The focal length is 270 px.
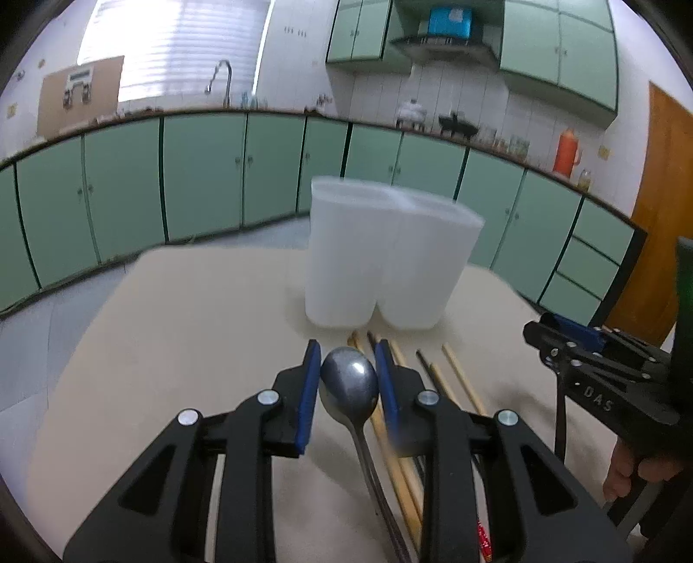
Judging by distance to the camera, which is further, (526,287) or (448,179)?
(448,179)

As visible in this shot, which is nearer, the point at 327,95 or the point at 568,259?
the point at 568,259

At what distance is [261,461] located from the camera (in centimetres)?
5.1

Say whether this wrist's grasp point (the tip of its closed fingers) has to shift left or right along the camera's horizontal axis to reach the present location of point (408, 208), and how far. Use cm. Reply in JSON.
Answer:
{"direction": "right", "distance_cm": 4.4}

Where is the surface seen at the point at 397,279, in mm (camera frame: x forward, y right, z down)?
(232, 44, -5)

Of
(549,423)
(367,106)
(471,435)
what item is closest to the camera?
(471,435)

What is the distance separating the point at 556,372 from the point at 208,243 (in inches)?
63.38

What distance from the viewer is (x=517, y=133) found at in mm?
1425

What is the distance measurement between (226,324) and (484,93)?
7.452ft

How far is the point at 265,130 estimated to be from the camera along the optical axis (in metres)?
1.316

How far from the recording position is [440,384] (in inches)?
7.89

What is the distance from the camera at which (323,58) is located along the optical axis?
5.813 ft

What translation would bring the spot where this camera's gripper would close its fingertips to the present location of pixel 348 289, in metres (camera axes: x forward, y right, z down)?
(0.090, 0.001, -0.031)

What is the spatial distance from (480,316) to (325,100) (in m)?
2.403

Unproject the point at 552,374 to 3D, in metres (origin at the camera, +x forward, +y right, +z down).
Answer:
(0.219, 0.227, 0.100)

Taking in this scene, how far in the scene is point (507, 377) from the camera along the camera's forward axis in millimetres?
215

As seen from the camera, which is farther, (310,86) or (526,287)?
(310,86)

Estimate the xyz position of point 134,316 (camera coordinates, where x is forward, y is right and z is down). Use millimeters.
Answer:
(201, -211, 32)

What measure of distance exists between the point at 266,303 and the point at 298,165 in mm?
1631

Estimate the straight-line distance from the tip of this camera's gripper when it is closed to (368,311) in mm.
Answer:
118

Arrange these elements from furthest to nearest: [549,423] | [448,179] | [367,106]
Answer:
[367,106], [448,179], [549,423]

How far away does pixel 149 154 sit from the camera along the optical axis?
3.002 ft

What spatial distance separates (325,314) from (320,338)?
0.022 meters

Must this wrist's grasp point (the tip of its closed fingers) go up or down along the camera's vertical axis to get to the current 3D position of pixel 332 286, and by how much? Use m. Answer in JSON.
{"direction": "up", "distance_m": 0.033}

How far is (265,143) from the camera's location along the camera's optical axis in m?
1.369

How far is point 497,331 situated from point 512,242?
4.312 ft

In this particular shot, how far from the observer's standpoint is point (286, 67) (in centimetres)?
161.3
